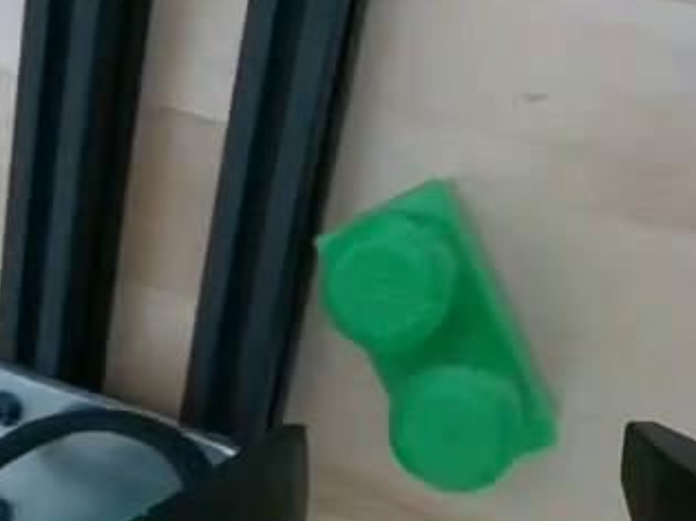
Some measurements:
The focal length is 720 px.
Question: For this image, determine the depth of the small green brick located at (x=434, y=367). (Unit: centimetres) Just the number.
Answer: 14.6

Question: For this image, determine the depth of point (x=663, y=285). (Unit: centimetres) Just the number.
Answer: 15.5

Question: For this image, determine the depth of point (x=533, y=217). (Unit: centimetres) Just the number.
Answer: 16.3

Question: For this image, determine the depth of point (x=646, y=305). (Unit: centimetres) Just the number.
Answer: 15.7

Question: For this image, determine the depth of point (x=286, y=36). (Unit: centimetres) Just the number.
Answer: 16.0

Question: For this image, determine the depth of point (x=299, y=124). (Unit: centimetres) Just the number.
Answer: 16.0

